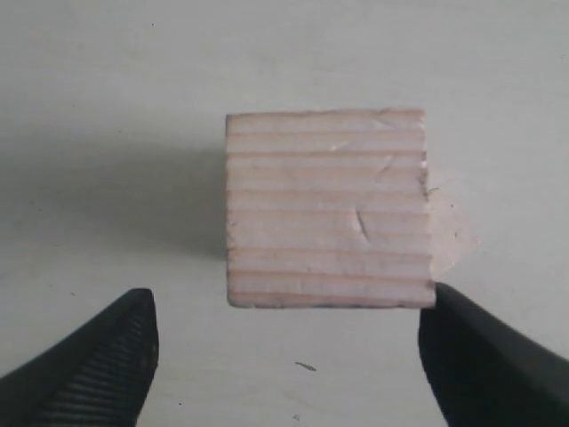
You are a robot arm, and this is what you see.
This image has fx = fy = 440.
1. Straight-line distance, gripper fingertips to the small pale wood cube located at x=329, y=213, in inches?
1.5 in
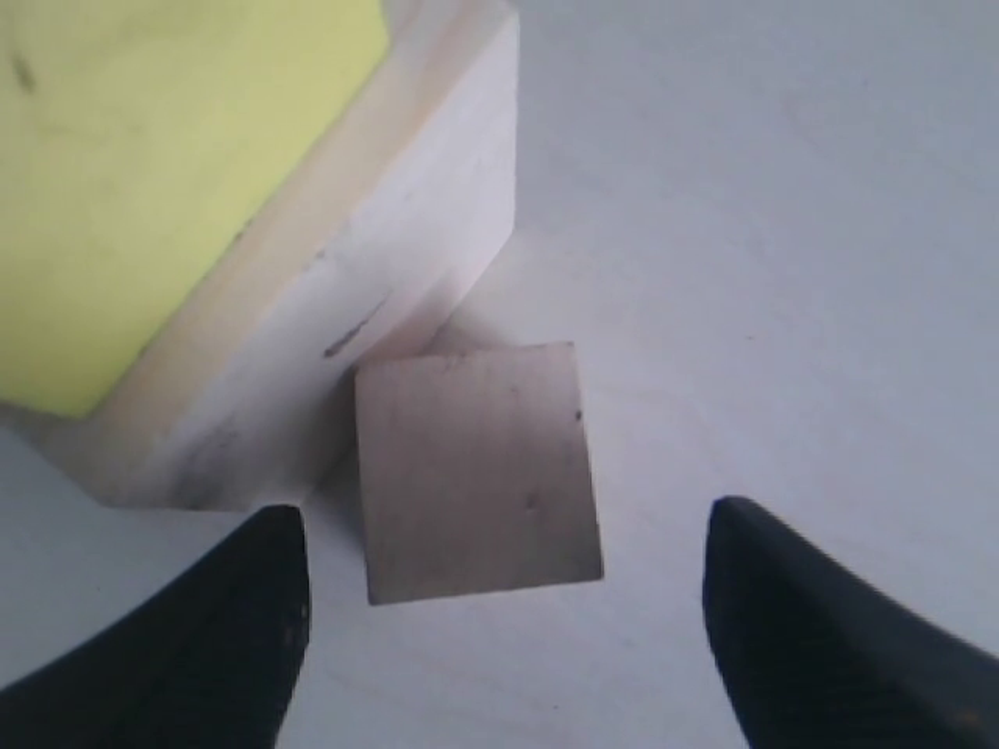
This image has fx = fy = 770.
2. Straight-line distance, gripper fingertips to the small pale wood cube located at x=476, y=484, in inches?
0.5 in
